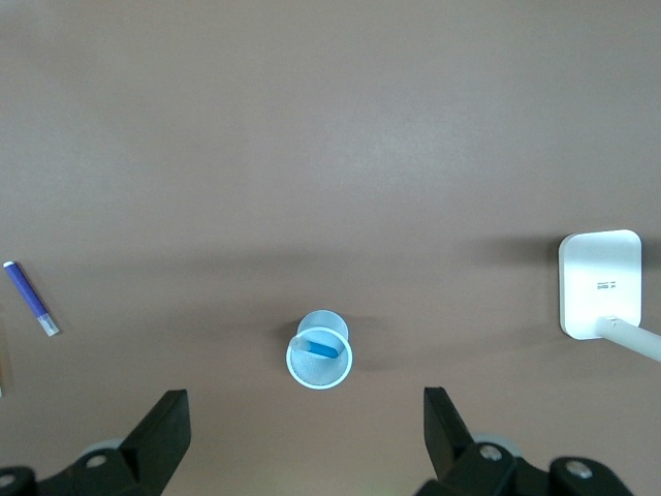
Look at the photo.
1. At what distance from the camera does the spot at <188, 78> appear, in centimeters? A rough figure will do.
about 59 cm
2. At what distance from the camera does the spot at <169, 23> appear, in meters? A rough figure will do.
about 0.58 m
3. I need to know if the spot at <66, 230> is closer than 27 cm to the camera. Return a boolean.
false
